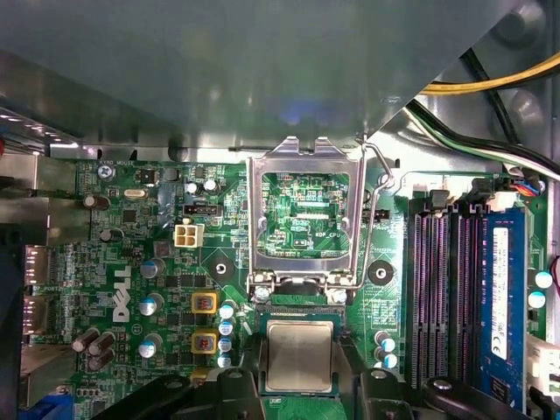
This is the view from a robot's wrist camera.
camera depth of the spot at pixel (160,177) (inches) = 6.4
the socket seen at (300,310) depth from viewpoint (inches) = 6.3
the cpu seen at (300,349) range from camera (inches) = 6.1
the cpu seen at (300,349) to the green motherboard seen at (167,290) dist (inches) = 2.6
